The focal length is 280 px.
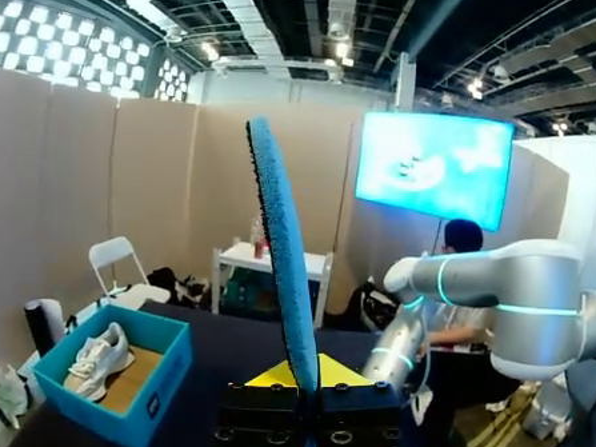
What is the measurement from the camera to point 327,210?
2.273 metres

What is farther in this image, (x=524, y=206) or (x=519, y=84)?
(x=519, y=84)

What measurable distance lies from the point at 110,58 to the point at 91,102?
389.7cm

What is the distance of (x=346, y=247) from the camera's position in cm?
226.8

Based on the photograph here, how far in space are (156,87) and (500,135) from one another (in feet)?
22.623

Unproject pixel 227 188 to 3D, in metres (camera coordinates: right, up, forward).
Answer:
(-0.634, 0.316, 2.470)

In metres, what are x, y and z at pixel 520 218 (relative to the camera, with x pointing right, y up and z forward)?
(1.888, 0.092, 1.857)

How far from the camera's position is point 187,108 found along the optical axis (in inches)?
93.86

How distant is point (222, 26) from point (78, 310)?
18.597ft

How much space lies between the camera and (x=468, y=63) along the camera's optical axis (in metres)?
4.384

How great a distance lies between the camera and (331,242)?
90.30 inches

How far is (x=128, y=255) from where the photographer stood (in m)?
2.231

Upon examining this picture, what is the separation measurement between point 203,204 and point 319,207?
1097mm

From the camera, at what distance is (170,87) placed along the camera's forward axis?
6057 millimetres

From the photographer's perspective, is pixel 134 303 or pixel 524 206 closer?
pixel 134 303

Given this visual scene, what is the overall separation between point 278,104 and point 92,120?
1547mm

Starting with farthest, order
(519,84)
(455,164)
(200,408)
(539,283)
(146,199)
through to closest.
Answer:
1. (519,84)
2. (146,199)
3. (455,164)
4. (200,408)
5. (539,283)

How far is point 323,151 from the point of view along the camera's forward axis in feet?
7.296

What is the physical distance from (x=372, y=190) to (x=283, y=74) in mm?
5420

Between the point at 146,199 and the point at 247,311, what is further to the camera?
the point at 146,199

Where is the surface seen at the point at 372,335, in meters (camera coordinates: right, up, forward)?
(0.291, -0.436, 1.014)

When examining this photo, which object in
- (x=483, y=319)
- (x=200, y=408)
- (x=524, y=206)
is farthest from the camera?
(x=524, y=206)

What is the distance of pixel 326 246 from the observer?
230.4 cm
